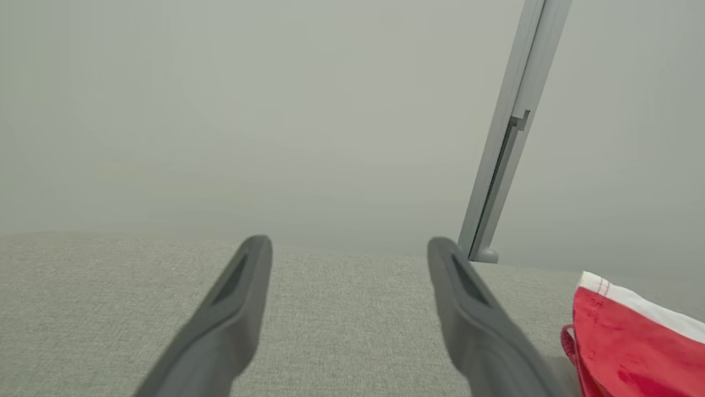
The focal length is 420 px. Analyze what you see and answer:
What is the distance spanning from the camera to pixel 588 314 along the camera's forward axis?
258 mm

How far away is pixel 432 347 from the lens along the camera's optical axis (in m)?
0.312

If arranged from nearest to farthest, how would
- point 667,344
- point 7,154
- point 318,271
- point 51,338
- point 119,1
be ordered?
point 667,344 → point 51,338 → point 318,271 → point 119,1 → point 7,154

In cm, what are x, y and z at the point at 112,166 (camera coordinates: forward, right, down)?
(71.8, -40.9, -5.4)

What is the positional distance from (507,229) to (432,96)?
0.958 feet

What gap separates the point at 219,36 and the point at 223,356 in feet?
2.156

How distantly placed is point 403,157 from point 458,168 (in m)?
0.100

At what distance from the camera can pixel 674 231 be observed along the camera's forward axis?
0.778m

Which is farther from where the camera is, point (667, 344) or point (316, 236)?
point (316, 236)

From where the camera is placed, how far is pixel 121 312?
31.7cm

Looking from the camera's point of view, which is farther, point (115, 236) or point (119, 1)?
point (119, 1)

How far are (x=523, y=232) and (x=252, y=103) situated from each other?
1.774 ft

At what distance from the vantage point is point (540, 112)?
693 millimetres

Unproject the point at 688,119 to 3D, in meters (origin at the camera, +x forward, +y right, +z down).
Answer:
(0.697, 0.579, -0.137)

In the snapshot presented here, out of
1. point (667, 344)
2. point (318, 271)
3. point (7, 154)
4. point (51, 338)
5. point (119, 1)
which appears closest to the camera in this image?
point (667, 344)

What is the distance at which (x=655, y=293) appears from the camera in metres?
0.448

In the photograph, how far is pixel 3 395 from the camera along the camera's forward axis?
23.7 cm

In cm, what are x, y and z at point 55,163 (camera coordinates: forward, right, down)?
(71.5, -50.7, -6.0)

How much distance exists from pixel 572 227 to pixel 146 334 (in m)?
0.743

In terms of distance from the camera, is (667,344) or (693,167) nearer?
(667,344)

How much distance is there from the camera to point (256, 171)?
2.374 feet

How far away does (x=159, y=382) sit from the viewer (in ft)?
0.206

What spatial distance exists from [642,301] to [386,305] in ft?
0.624
